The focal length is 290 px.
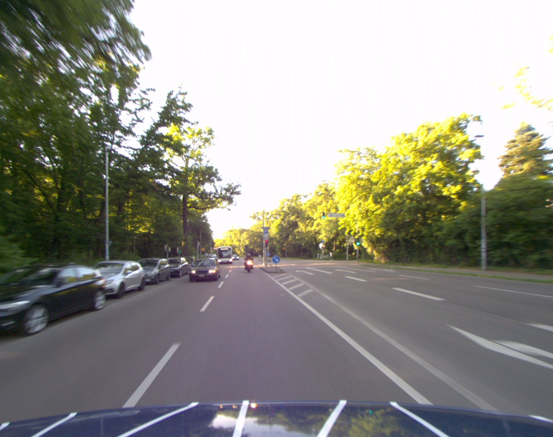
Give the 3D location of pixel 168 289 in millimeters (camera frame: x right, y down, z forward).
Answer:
(-5611, 3623, 13859)

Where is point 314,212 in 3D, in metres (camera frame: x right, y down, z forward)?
(7.63, -0.93, 64.82)

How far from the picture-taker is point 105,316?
763 centimetres

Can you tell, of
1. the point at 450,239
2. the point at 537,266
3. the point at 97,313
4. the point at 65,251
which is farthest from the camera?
the point at 65,251

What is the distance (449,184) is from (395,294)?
20.6 meters

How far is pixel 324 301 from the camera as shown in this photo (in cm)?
943

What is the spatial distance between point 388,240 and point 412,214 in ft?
25.8

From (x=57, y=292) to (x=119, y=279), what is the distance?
4.26 m

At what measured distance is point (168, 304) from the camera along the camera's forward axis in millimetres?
9451

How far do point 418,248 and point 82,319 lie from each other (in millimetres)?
28403

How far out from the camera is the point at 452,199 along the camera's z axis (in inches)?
1215

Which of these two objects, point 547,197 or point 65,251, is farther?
point 65,251

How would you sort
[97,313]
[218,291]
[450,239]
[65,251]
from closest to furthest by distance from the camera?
1. [97,313]
2. [218,291]
3. [450,239]
4. [65,251]

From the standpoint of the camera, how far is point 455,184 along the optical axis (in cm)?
2630

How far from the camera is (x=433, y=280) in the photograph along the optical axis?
1448 cm

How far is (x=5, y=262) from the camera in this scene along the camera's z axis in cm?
1050

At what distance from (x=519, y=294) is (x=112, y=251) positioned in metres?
24.1

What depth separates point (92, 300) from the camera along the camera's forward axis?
7.56 metres

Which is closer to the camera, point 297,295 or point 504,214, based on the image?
point 297,295

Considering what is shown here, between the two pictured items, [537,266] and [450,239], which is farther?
[450,239]

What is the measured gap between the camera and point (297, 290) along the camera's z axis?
39.5 feet

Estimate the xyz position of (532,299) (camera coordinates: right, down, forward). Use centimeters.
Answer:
(738, 245, 902)

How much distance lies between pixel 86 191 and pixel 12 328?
2134cm
